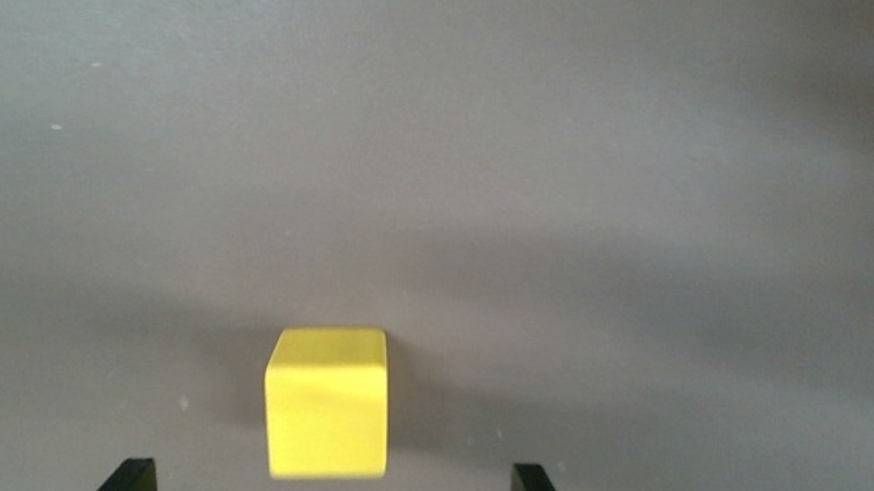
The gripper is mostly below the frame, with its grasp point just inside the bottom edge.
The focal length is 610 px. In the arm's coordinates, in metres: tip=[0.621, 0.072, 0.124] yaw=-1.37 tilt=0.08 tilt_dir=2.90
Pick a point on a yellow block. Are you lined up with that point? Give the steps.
Yellow block: at (324, 376)
Spot straight below the gripper: (356, 370)
Offset right in the picture ~ -0.013 m
Offset up in the picture ~ -0.003 m
Picture right, in the arm's axes = (cos(yaw), sin(yaw)) = (cos(-1.37), sin(-1.37)) = (0.199, -0.980)
Picture up, in the arm's axes = (-sin(yaw), cos(yaw)) = (0.980, 0.199)
Move = offset right * picture right + offset up * picture up = -0.013 * (0.199, -0.980) + (-0.003) * (0.980, 0.199) = (-0.006, 0.012) m
Goal = tip + move = (0.621, 0.072) + (-0.006, 0.012) = (0.615, 0.084) m
Distance to move = sqrt((-0.006)**2 + 0.012**2) = 0.013 m
Lined up (within 0.02 m)? 0.013 < 0.02, so yes
